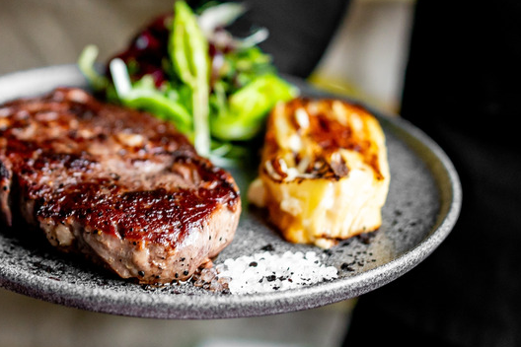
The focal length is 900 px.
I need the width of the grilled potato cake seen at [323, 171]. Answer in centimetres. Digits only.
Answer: 6.2
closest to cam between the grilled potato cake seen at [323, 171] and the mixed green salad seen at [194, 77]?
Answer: grilled potato cake
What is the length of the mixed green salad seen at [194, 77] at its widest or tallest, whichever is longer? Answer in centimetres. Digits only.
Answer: 13.0
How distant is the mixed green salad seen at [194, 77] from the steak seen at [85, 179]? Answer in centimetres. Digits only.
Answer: 14.7
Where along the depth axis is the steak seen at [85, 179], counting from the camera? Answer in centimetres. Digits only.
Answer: 41.7
